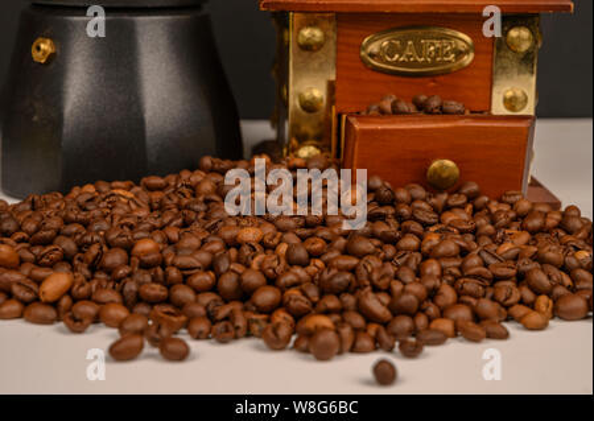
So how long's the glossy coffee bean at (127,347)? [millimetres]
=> 11 mm
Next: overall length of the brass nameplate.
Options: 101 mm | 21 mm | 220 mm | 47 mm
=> 47 mm
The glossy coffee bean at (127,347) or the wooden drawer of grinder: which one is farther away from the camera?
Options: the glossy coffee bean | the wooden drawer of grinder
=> the wooden drawer of grinder
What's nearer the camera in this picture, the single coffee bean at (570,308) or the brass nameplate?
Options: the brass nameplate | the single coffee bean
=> the single coffee bean
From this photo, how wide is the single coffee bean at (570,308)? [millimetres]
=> 8 mm
